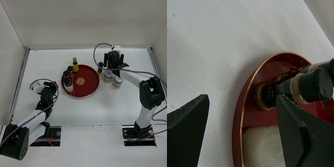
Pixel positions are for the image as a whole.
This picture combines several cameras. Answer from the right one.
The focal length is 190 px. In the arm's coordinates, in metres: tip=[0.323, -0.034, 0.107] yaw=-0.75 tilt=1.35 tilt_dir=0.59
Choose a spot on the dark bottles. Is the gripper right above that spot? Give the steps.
Dark bottles: pixel (301, 87)
Spot straight below the gripper: (183, 114)
Gap right in the picture ≈ 0.102 m
Gap up in the picture ≈ 0.033 m
Picture right, in the arm's axes = (cos(yaw), sin(yaw)) = (cos(-0.75), sin(-0.75)) = (0.732, -0.682)
Picture up, in the arm's axes = (-sin(yaw), cos(yaw)) = (0.682, 0.732)
Move = gap right · picture right + gap up · picture up = 0.102 · (0.732, -0.682) + 0.033 · (0.682, 0.732) = (0.097, -0.045) m
Goal = tip + move = (0.323, -0.034) + (0.097, -0.045) = (0.420, -0.079) m
Distance to move = √(0.097² + (-0.045)²) = 0.107 m
Lined up (within 0.02 m)? 0.107 ≥ 0.02, so no
